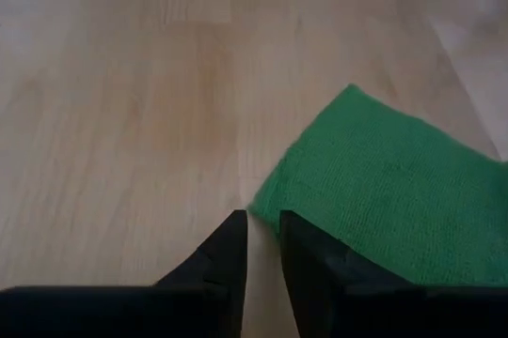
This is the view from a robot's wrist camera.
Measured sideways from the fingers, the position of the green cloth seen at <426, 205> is 7.0 cm to the right.
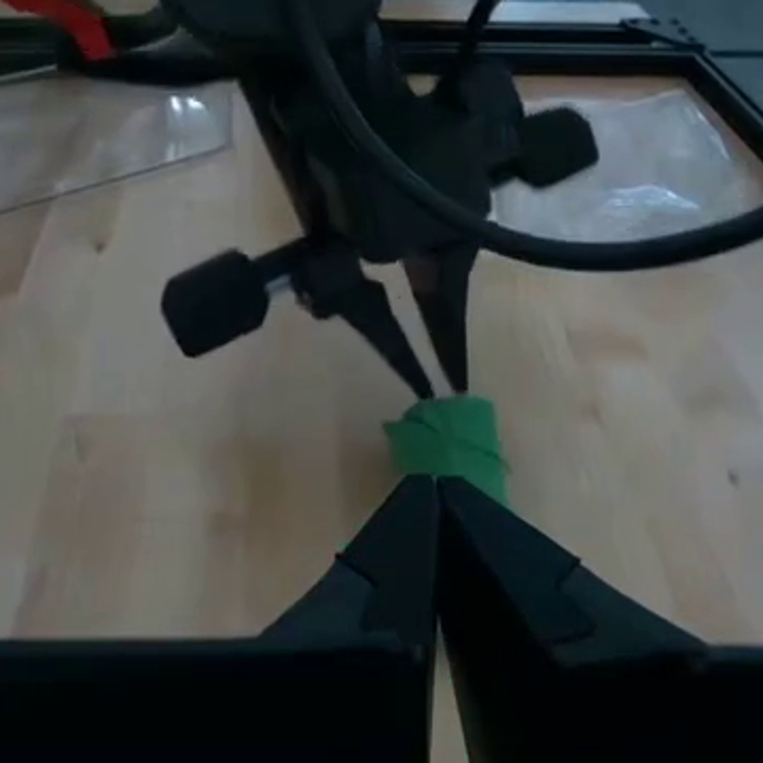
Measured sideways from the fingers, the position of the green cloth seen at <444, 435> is 1.9 cm to the right.
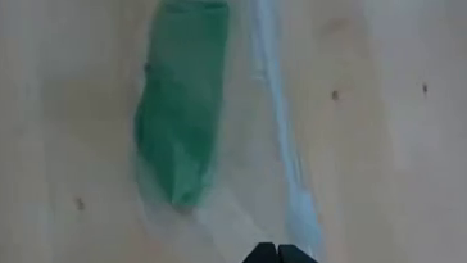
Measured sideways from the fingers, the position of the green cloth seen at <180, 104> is 4.5 cm to the left.
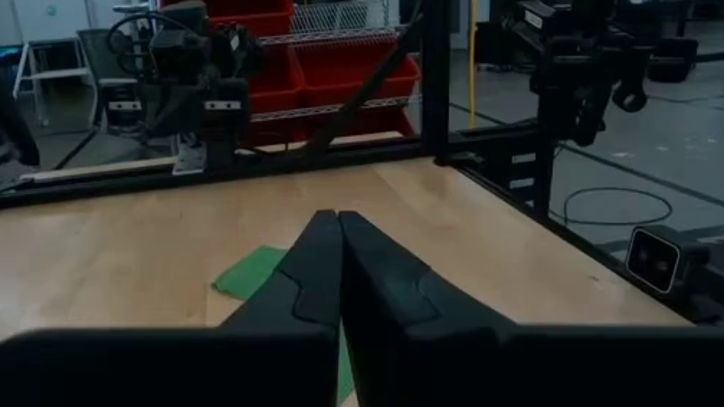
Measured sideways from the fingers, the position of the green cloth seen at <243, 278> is 6.5 cm to the left.
